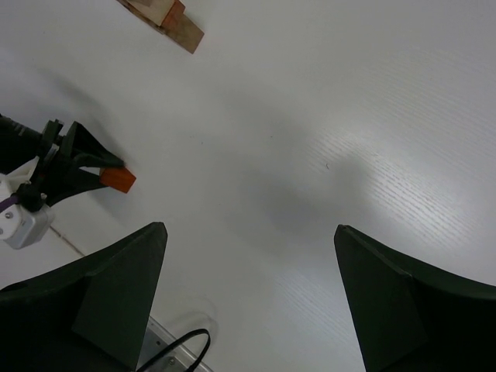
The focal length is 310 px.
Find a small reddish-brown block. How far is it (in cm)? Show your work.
Location: (118, 178)
Edges: (112, 188), (120, 168)
Size in pixels = sqrt((120 - 112)^2 + (188 - 168)^2) = 22 px
True size: about 3.0 cm
Depth = focal length * true size / size in pixels = 310 * 3.0 / 22 = 42.3 cm
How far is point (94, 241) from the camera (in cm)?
45.5
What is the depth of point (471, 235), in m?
0.308
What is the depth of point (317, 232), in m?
0.356
